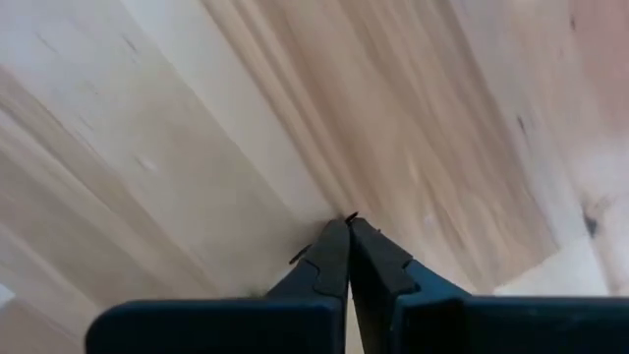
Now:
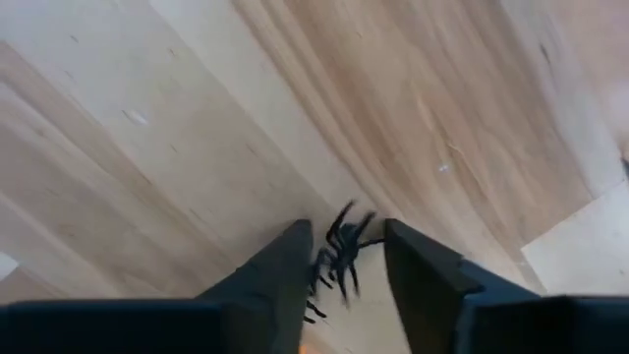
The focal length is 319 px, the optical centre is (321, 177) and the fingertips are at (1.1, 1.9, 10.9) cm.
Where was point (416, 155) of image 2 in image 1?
[402, 205]
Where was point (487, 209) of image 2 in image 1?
[465, 256]
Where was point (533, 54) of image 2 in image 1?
[511, 124]
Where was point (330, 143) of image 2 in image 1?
[327, 192]
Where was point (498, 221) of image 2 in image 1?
[474, 266]
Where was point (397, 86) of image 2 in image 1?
[391, 146]
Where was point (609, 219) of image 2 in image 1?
[571, 268]
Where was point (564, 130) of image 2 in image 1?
[536, 190]
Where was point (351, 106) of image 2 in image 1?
[348, 163]
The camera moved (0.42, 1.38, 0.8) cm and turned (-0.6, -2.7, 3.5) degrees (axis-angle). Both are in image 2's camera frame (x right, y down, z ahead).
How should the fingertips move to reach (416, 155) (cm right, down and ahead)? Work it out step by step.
Same point in image 1: (402, 205)
Lens distortion: small
Corrected for the turn = (402, 205) rotated by (0.6, 2.7, -3.5) degrees = (420, 196)
Disparity in y = 196 - 155 = 41 px
Pixels from centre = 196 - 177 = 19 px
Depth = (focal length * move down - pixels from centre * move ahead) / disparity = (319 * 1.38 - 19 * 0.8) / 41 = (440.22 - 15.2) / 41 = 425.02 / 41 = 10.4 cm
Right of the camera = (x - centre x) * depth / focal length = (416 - 321) * 10.4 / 319 = 3.1 cm
Down from the camera = (y - centre y) * depth / focal length = (155 - 177) * 10.4 / 319 = -0.7 cm
From the fingertips = (right, down, depth) - fingertips = (3.1, -0.7, 10.4) - (1.1, 1.9, 10.9) = (2.0, -2.6, -0.5) cm
Between the fingers? no
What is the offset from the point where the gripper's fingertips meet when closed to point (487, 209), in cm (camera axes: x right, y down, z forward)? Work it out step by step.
Same point in image 1: (465, 256)
Lens distortion: small
Corrected for the turn = (465, 256) rotated by (0.6, 2.7, -3.5) degrees = (488, 245)
Disparity in y = 245 - 209 = 36 px
Pixels from centre = 245 - 177 = 68 px
Depth = (focal length * move down - pixels from centre * move ahead) / disparity = (319 * 1.38 - 68 * 0.8) / 36 = (440.22 - 54.4) / 36 = 385.82 / 36 = 10.7 cm
Right of the camera = (x - centre x) * depth / focal length = (487 - 321) * 10.7 / 319 = 5.6 cm
Down from the camera = (y - centre y) * depth / focal length = (209 - 177) * 10.7 / 319 = 1.1 cm
From the fingertips = (right, down, depth) - fingertips = (5.6, 1.1, 10.7) - (1.1, 1.9, 10.9) = (4.5, -0.8, -0.2) cm
Between the fingers? maybe
